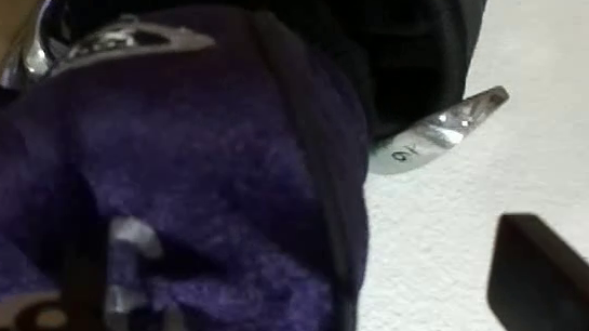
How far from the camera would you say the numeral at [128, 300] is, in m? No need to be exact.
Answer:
0.15 m.
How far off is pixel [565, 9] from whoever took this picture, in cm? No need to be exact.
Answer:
119 cm.
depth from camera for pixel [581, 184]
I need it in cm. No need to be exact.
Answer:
104 cm.
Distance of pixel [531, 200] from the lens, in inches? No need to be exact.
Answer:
37 in.
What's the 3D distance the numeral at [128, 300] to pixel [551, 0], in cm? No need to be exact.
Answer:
112 cm.
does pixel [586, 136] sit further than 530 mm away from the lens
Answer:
Yes.
